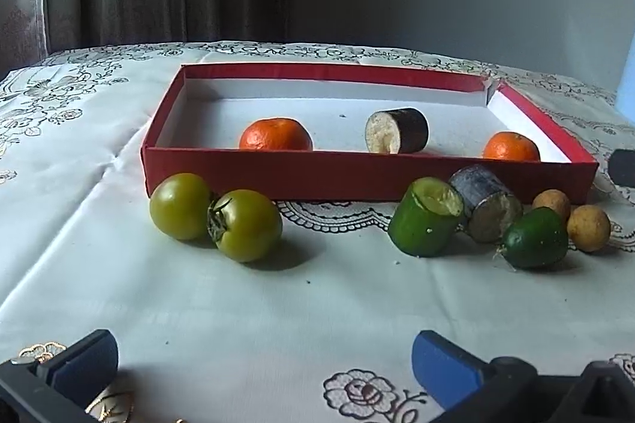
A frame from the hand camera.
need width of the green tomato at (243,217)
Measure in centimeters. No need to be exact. 3 cm.
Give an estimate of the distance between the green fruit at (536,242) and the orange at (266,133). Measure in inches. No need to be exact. 6 in.
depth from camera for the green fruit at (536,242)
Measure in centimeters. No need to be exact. 20 cm.
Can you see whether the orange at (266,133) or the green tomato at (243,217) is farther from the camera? The orange.
